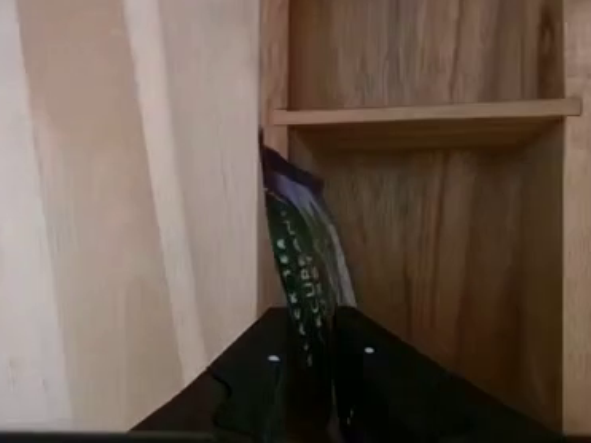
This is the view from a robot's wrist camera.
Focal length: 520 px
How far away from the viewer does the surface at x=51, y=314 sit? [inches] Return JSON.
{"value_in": 7.6}
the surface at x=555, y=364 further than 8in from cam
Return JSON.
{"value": false}
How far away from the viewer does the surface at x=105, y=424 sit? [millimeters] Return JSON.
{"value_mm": 187}
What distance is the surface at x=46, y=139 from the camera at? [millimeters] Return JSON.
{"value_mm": 199}
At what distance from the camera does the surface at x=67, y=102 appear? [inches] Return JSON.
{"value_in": 7.8}
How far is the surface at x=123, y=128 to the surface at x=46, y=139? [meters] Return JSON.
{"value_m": 0.034}
